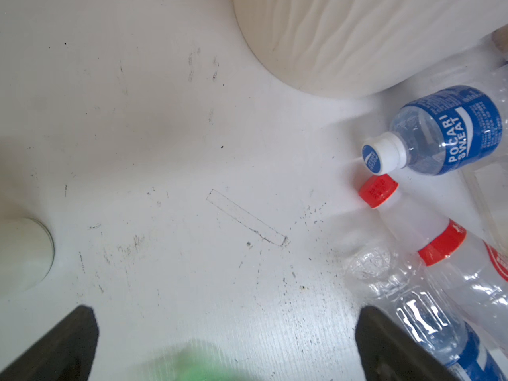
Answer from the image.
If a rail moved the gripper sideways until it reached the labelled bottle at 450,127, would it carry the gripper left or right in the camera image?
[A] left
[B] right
[B] right
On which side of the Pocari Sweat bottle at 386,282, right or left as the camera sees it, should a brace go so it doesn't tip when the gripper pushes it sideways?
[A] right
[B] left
[A] right
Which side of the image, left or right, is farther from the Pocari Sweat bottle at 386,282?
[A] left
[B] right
[A] left
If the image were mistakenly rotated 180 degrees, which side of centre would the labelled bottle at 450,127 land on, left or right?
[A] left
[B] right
[A] left
